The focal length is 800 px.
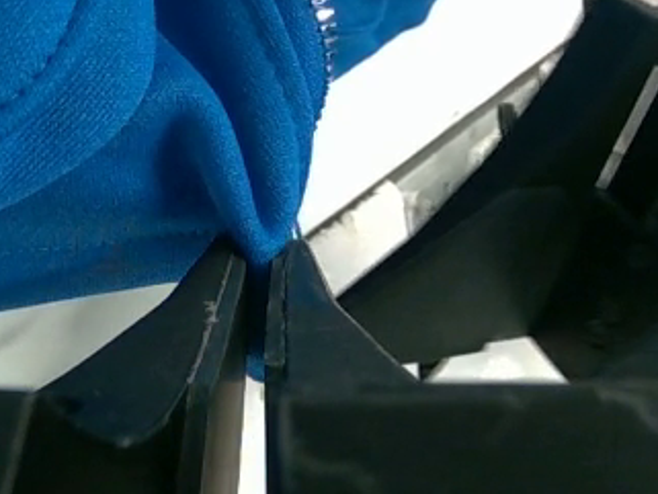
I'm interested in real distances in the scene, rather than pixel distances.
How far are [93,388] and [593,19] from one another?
0.509 ft

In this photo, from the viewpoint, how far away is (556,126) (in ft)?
0.61

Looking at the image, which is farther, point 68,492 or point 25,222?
point 25,222

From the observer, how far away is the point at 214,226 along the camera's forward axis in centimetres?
14.0

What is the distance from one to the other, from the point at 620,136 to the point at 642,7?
0.03 metres

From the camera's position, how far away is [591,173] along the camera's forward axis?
192mm

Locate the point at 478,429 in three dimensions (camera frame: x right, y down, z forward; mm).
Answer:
(6, 7, 34)

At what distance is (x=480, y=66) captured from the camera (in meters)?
0.45

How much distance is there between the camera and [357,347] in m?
0.09

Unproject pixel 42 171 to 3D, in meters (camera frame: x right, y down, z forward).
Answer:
(-0.040, -0.011, 0.110)

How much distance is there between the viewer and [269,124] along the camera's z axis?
5.24 inches

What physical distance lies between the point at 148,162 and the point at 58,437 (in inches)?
3.67

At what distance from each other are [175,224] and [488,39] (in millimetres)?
360

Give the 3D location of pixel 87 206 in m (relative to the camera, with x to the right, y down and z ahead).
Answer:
(-0.040, -0.007, 0.131)

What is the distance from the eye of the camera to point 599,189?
194 millimetres

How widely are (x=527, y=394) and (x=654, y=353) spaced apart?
132 mm

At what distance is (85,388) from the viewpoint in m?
0.08

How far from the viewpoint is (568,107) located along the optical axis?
0.19 m

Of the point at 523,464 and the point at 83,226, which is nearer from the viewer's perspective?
the point at 523,464

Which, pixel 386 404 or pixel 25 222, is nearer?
pixel 386 404
